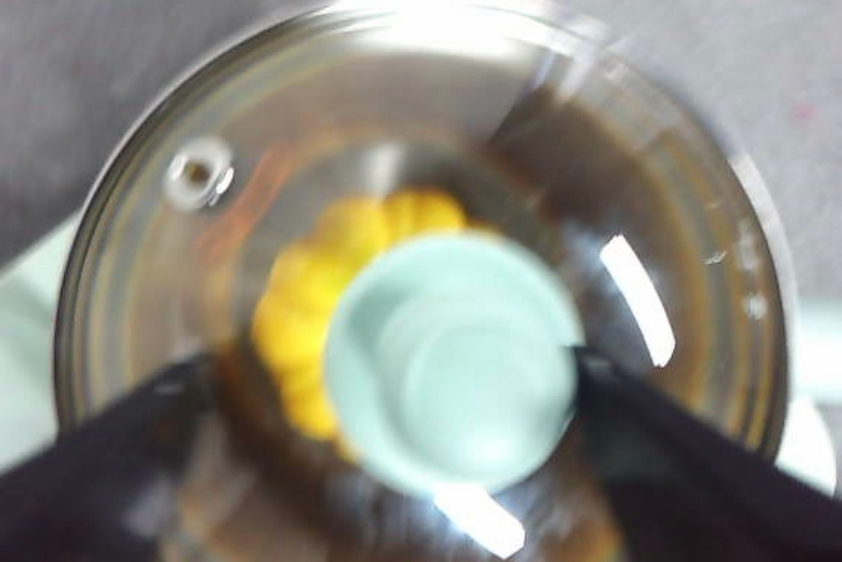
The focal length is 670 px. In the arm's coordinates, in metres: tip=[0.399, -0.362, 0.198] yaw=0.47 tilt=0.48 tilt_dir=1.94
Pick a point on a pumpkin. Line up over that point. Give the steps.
Pumpkin: pixel (294, 303)
Going straight down, the gripper lands at: (396, 368)
Error right in the image ≈ -0.023 m
Error up in the image ≈ 0.012 m
Image right, in the arm's axes = (cos(yaw), sin(yaw)) = (cos(0.47), sin(0.47)) = (0.892, 0.453)
Image up, in the arm's axes = (-sin(yaw), cos(yaw)) = (-0.453, 0.892)
Move = error right × image right + error up × image up = -0.023 × (0.892, 0.453) + 0.012 × (-0.453, 0.892) = (-0.026, 0.000) m
Goal = tip + move = (0.399, -0.362) + (-0.026, 0.000) = (0.373, -0.362) m
Length of the move = √((-0.026)² + 0.000²) = 0.026 m
Lined up before the move (within 0.02 m)? 0.026 ≥ 0.02, so no
